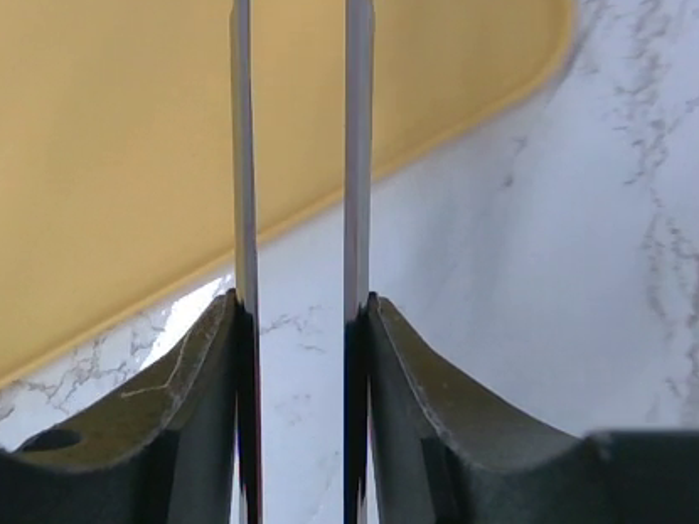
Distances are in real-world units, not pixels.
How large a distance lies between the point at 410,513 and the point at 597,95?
7.93 inches

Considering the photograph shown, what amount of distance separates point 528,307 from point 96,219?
0.552 ft

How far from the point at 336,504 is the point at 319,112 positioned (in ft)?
0.479

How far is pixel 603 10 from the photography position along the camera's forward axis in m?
0.241

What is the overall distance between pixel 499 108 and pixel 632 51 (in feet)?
0.177

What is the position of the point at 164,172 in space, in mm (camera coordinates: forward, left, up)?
(254, 73, 35)

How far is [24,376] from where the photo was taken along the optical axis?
0.260 metres

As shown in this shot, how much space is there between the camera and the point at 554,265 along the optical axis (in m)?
0.241

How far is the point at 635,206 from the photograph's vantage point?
239 mm

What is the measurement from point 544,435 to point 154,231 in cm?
20.5

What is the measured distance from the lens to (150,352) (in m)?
0.256

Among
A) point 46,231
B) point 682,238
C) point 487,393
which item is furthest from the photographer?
point 46,231

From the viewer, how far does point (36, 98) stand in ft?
0.853

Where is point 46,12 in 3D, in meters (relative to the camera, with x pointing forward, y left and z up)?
(0.260, 0.126, 0.103)

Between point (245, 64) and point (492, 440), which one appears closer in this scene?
point (492, 440)

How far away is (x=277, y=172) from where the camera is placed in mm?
249

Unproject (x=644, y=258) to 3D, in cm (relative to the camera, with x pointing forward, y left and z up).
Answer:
(23.9, -10.4, 0.1)

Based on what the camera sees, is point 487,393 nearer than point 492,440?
No

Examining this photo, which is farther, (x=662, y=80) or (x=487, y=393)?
(x=662, y=80)

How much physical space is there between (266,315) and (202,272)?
0.097ft

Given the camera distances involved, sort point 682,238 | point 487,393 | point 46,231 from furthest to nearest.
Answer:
point 46,231 > point 682,238 > point 487,393

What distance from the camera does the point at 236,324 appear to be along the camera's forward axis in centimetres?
12.7

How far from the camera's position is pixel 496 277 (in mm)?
243
